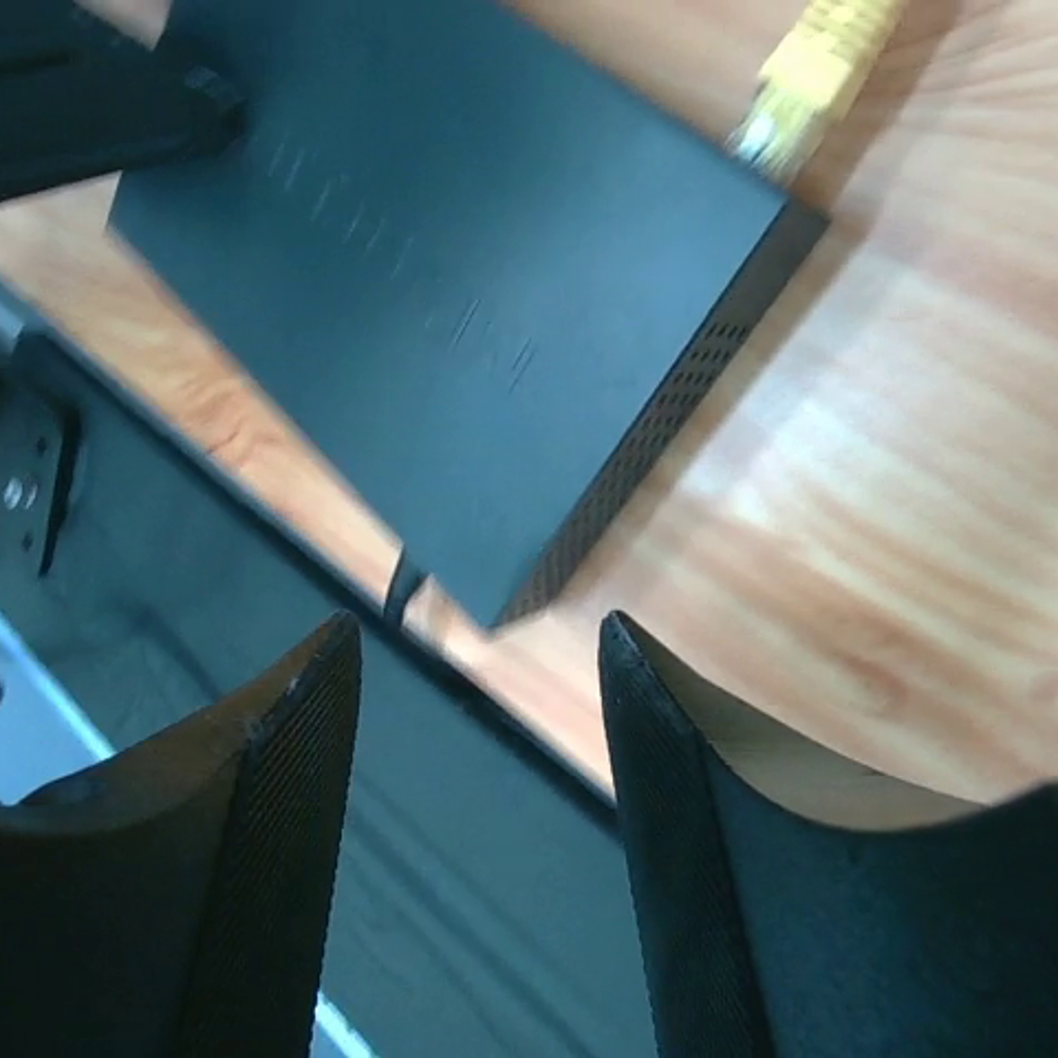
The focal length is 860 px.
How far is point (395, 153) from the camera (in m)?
0.170
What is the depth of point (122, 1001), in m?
0.060
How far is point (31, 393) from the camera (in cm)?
30.0
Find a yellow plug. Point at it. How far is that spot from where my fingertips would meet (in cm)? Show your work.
Where the fingertips would meet: at (480, 642), depth ≈ 14.9 cm
Yellow plug: at (805, 76), depth ≈ 13.7 cm
Forward = object depth - fingertip depth = 13.7 - 14.9 = -1.2 cm
Right of the fingertips ≈ 5.3 cm
Down from the fingertips ≈ -9.3 cm
Straight-line distance = sqrt(forward^2 + right^2 + down^2) = sqrt((-1.2)^2 + 5.3^2 + (-9.3)^2) = 10.8 cm
